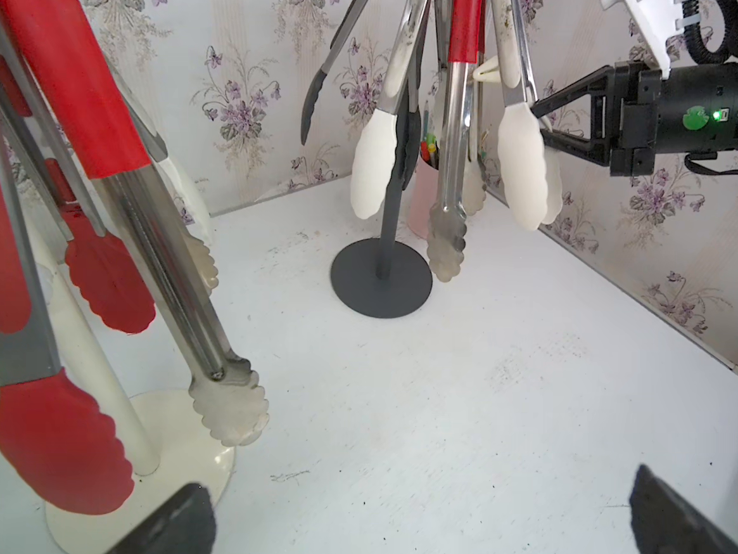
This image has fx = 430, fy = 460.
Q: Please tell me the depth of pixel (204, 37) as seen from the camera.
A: 547 mm.
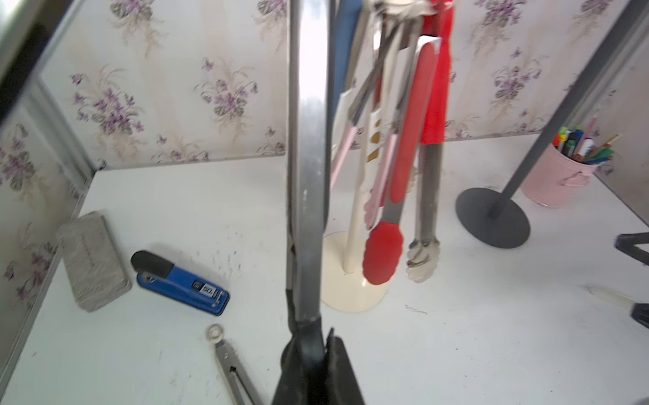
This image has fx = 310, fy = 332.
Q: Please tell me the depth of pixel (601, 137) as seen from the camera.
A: 780 mm.
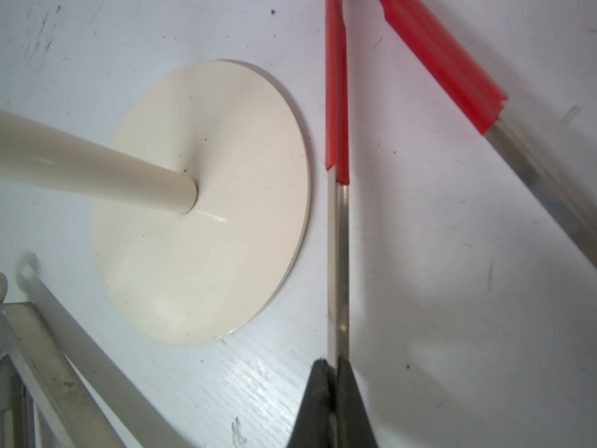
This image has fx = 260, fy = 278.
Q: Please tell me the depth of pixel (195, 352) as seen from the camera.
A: 138 mm.
